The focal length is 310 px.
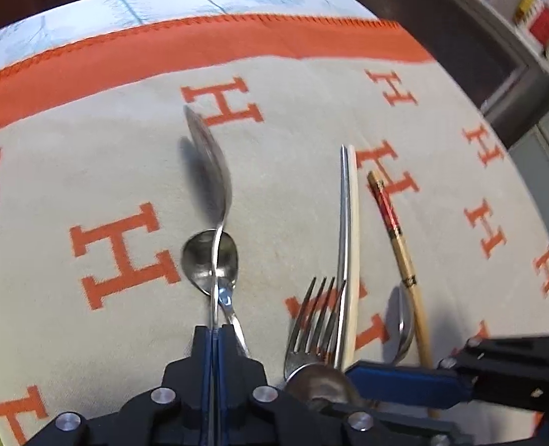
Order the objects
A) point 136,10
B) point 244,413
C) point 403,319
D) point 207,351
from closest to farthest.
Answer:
point 244,413 → point 207,351 → point 403,319 → point 136,10

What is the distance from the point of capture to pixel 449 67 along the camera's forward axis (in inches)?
23.30

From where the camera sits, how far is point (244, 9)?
274 mm

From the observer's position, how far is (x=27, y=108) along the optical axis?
0.509 feet

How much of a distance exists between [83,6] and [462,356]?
43.4 centimetres

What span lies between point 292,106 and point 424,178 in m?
0.113

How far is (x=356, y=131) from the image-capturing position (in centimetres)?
21.7

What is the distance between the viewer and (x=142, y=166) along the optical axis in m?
0.159

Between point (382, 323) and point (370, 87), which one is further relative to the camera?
point (370, 87)

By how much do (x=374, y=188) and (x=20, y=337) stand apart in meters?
0.221

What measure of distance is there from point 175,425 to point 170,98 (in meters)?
0.186

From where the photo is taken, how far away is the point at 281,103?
20.7 centimetres

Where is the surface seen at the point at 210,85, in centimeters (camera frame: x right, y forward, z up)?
(-4.1, 19.8, 9.6)

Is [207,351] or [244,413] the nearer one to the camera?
[244,413]

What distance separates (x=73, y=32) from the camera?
0.683 ft

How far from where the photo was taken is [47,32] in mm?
203

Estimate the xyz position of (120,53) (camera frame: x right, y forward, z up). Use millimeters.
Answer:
(-112, 195, 137)

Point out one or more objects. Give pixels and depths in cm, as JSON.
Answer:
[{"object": "smaller spoon", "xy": [197, 255], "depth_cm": 14.3}, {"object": "steel spoon", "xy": [211, 159], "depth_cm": 16.2}]
